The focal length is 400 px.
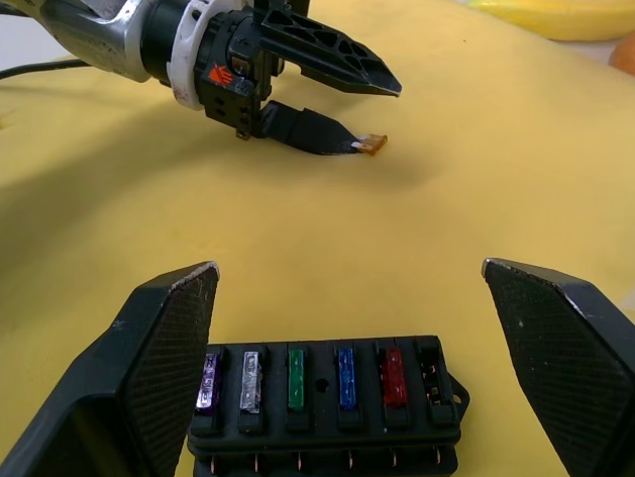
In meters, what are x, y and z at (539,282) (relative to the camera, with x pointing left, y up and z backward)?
(-0.045, -0.009, -0.081)

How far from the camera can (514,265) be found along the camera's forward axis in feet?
0.309

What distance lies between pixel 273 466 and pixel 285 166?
0.546 ft

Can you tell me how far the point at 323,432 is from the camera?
12.9cm

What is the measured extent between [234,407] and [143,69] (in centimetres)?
19.0

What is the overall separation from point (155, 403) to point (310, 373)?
3.22 inches

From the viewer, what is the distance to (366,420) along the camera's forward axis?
13.0 centimetres

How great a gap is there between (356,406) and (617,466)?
0.079 meters

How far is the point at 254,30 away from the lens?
196 millimetres

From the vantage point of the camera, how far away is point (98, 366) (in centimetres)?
6.0

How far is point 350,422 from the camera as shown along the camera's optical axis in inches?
4.98

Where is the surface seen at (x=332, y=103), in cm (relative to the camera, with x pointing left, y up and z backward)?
(-1.1, 9.8, -29.0)

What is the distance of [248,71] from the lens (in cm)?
20.1

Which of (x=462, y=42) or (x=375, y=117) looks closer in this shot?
(x=375, y=117)

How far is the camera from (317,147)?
0.252 meters

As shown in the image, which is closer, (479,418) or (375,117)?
(479,418)

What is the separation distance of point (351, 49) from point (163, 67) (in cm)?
10.5

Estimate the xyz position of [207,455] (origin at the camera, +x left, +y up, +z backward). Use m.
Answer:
(0.037, -0.072, -0.131)

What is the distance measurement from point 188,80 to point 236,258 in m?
0.098

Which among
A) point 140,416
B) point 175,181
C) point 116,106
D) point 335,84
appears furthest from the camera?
point 116,106

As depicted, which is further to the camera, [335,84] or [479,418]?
[335,84]

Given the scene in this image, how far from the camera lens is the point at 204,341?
96 mm

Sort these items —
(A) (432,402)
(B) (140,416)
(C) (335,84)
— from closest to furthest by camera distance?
(B) (140,416), (A) (432,402), (C) (335,84)
